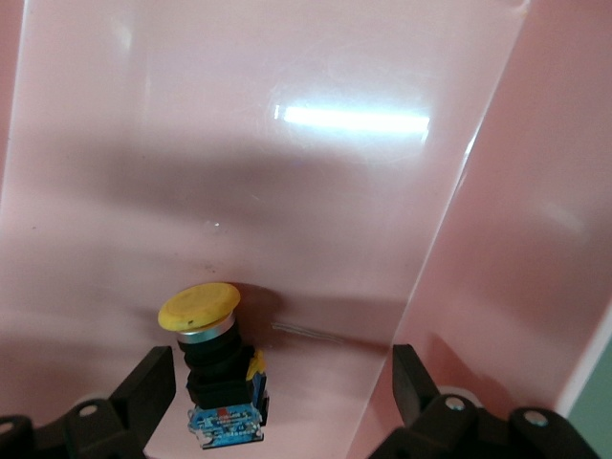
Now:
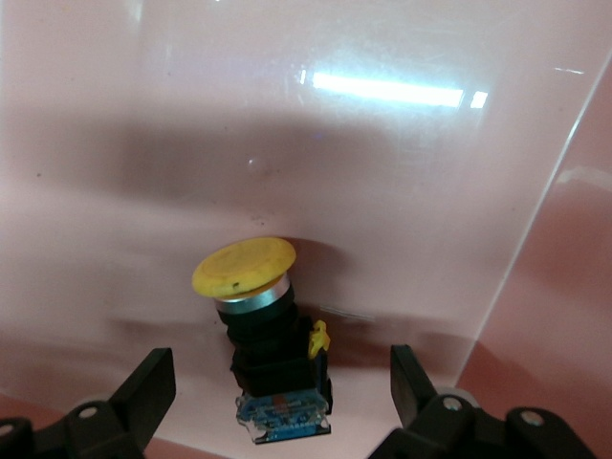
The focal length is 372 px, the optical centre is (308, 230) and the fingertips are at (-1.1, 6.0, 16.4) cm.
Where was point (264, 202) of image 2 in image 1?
[216, 254]
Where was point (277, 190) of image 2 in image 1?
[227, 245]
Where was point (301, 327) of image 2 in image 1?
[243, 354]
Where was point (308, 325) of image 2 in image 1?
[250, 352]
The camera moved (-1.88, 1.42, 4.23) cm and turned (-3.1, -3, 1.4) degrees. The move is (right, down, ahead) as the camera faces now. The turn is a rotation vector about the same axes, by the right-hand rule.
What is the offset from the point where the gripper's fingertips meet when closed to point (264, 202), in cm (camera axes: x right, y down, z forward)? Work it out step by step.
Match in image 1: (216, 254)
Lens distortion: small
With the camera's turn undone = (216, 254) rotated by (3.1, 3, -1.4) degrees = (237, 236)
Shift in y = 236 - 202 = 34 px
Pixels from centre = 236 - 230 = 6 px
Depth = (focal length · move down - pixels from centre · move ahead) / shift = (372 · 1.42 - 6 · 4.23) / 34 = (528.24 - 25.38) / 34 = 502.86 / 34 = 14.8 cm
Right of the camera = (x - centre x) · depth / focal length = (264 - 308) · 14.8 / 372 = -1.8 cm
Down from the camera = (y - centre y) · depth / focal length = (202 - 230) · 14.8 / 372 = -1.1 cm
From the fingertips = (right, down, depth) - fingertips = (-1.8, -1.1, 14.8) - (-1.1, 6.0, 16.4) = (-0.7, -7.1, -1.6) cm
If I closed now, would that point be between the fingertips? no
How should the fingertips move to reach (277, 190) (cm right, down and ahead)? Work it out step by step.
Match in image 1: (227, 245)
Lens distortion: small
With the camera's turn undone = (227, 245) rotated by (3.1, 3, -1.4) degrees = (247, 227)
Shift in y = 227 - 190 = 37 px
Pixels from centre = 227 - 230 = -3 px
Depth = (focal length · move down - pixels from centre · move ahead) / shift = (372 · 1.42 - (-3) · 4.23) / 37 = (528.24 - (-12.69)) / 37 = 540.93 / 37 = 14.6 cm
Right of the camera = (x - centre x) · depth / focal length = (277 - 308) · 14.6 / 372 = -1.2 cm
Down from the camera = (y - centre y) · depth / focal length = (190 - 230) · 14.6 / 372 = -1.6 cm
From the fingertips = (right, down, depth) - fingertips = (-1.2, -1.6, 14.6) - (-1.1, 6.0, 16.4) = (-0.1, -7.6, -1.8) cm
If I closed now, would that point be between the fingertips? no
